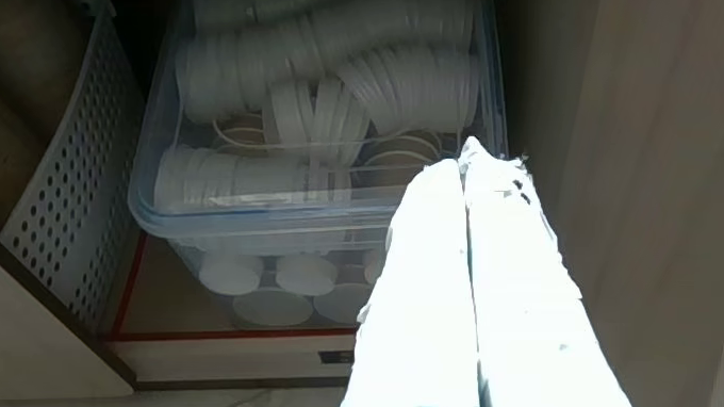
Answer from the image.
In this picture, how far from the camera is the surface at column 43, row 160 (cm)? About 62.2 centimeters.
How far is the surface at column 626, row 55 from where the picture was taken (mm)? 299 millimeters or so.
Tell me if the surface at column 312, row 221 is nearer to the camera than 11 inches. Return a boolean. False
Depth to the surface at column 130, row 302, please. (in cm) 78.0 centimeters or so.
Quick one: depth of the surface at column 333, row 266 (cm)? Roughly 62.2 centimeters from the viewpoint.
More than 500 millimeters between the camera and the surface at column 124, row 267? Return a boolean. True
